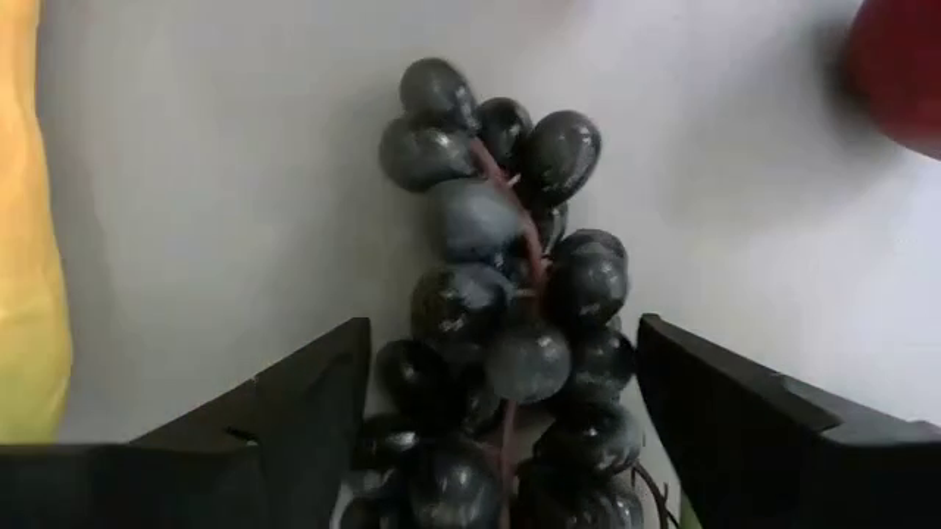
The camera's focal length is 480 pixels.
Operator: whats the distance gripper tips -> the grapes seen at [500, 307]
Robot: 0.6 inches
